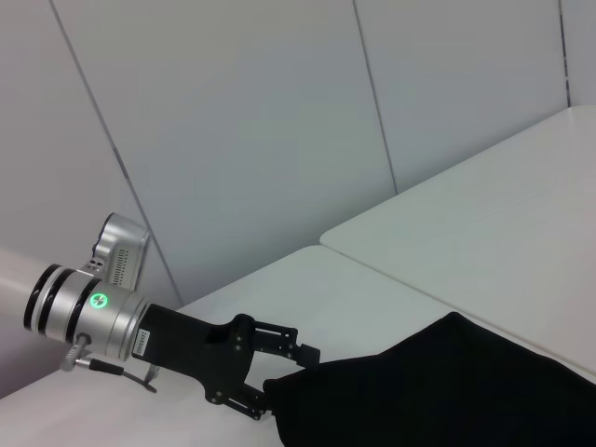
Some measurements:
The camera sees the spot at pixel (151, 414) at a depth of 572mm.
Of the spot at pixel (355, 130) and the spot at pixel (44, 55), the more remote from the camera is the spot at pixel (355, 130).
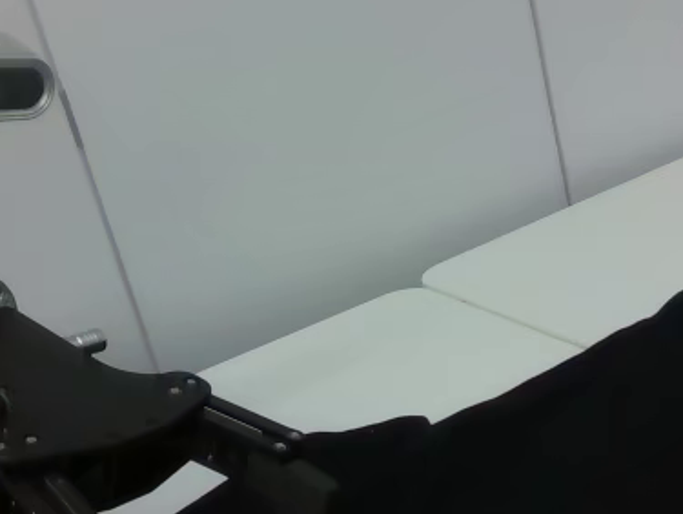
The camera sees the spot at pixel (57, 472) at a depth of 343mm.
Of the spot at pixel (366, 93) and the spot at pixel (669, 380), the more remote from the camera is the spot at pixel (366, 93).
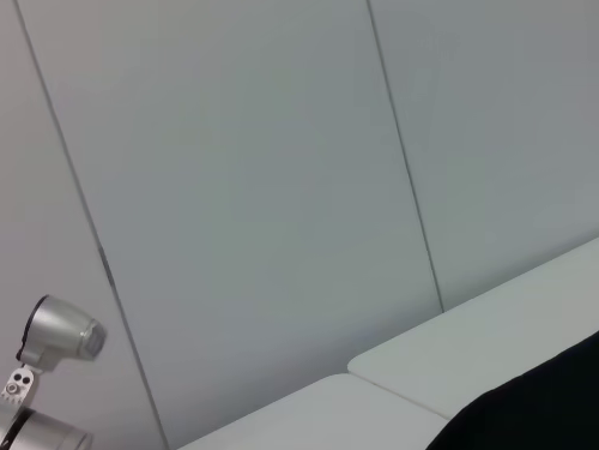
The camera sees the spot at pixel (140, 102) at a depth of 797mm.
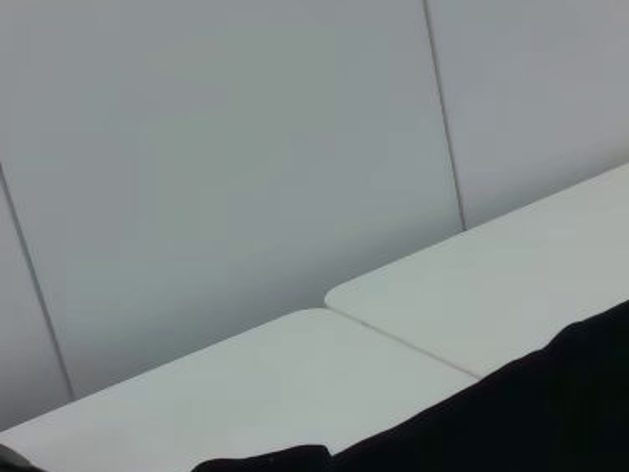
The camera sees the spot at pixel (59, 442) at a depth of 706mm.
